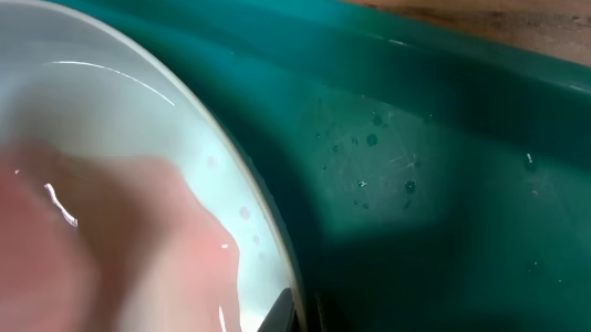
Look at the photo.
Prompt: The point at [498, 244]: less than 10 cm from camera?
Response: yes

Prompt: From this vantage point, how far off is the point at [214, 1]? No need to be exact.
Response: 9 cm

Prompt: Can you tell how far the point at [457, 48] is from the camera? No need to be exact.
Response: 7 cm

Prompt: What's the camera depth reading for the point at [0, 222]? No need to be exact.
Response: 14 cm

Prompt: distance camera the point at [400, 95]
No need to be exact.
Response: 8 cm

